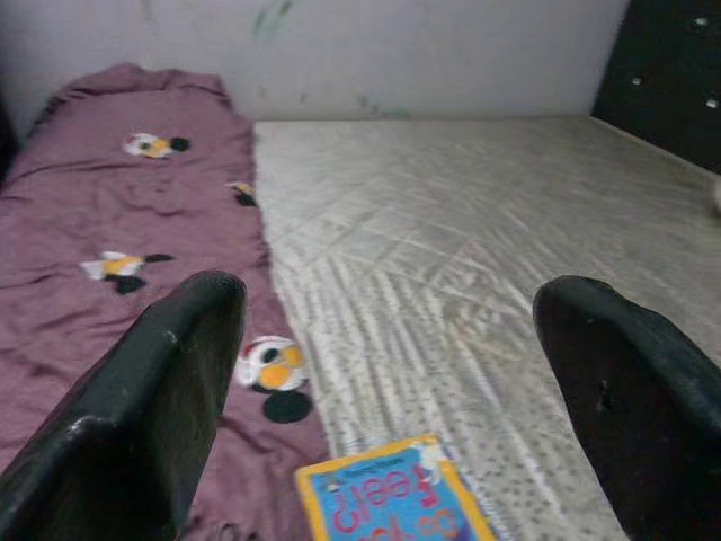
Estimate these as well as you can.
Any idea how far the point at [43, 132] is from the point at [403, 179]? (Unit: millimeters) 789 millimeters.
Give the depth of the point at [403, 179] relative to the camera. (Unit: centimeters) 105.1 centimeters.
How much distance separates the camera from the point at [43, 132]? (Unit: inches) 38.7 inches.
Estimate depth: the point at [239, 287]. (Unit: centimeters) 10.0 centimeters.
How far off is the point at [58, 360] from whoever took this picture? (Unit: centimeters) 52.1 centimeters.
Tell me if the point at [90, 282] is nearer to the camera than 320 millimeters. Nope.
